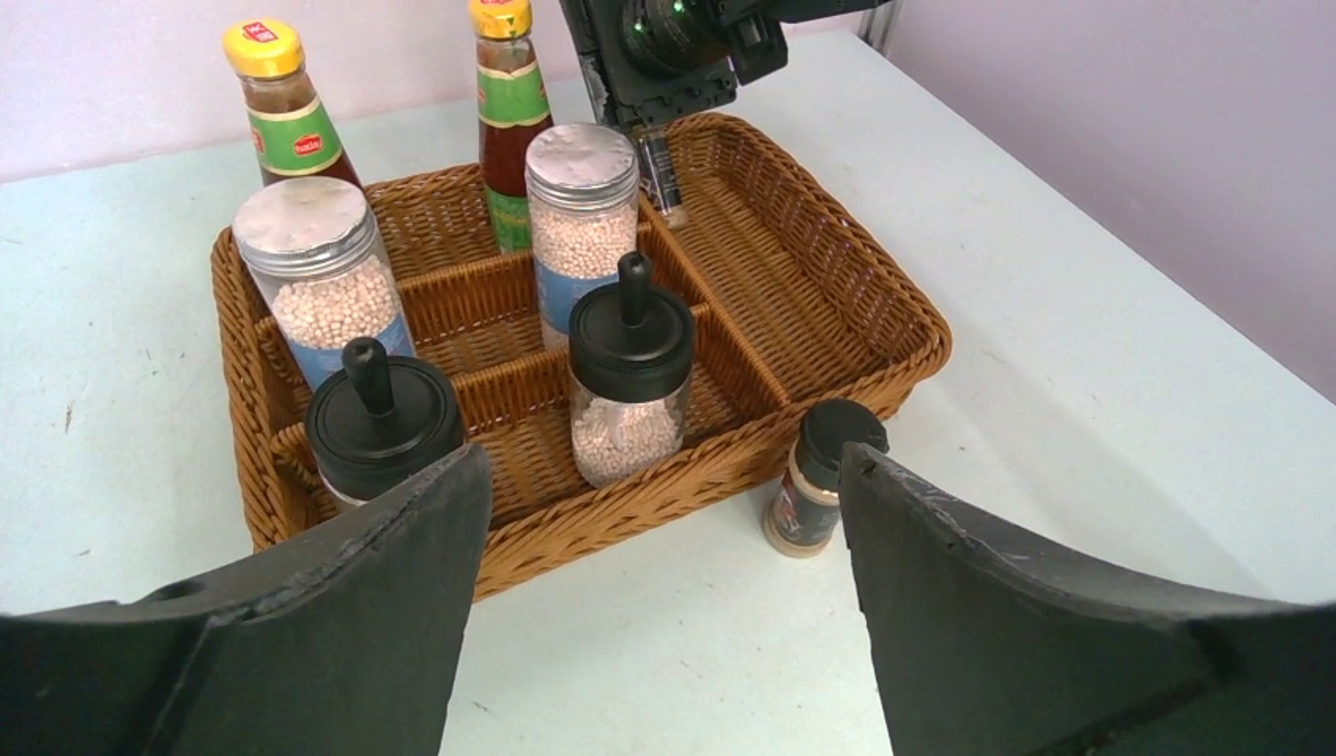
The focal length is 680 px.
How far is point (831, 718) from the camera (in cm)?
33.5
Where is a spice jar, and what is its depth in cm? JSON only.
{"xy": [303, 224], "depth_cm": 29.7}
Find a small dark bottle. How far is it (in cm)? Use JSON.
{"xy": [842, 424], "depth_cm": 31.7}
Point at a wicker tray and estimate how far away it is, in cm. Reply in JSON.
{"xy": [823, 326], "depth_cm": 48.4}
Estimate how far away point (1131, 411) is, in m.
0.470
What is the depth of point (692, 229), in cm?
54.3
